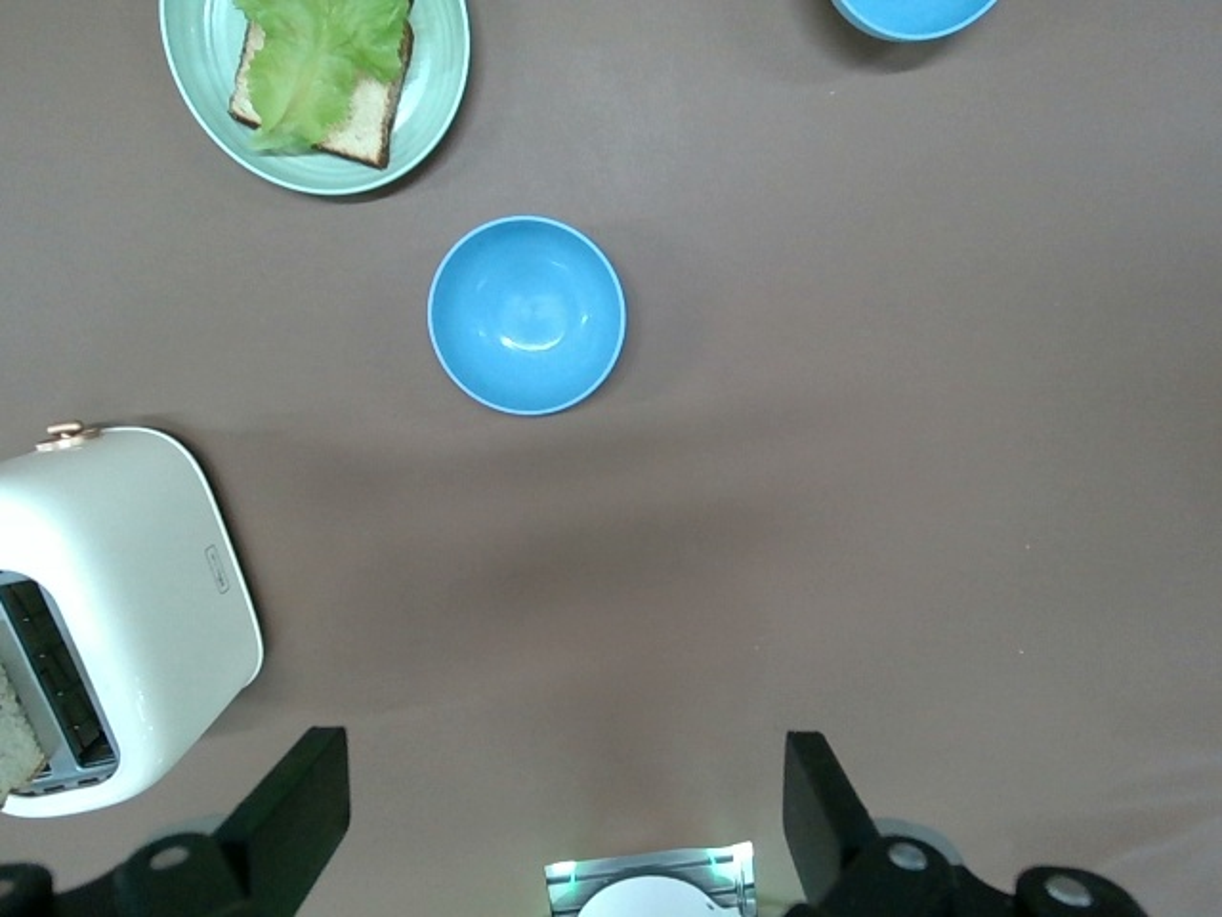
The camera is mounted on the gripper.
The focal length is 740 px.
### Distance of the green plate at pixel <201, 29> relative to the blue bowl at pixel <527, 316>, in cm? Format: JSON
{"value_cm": 28.4}

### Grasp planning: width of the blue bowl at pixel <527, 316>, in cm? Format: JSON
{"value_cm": 13.7}

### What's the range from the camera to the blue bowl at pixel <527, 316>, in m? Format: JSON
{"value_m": 0.549}

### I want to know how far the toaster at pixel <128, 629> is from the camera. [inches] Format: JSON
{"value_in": 18.1}

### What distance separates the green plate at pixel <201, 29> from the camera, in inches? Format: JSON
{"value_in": 19.3}

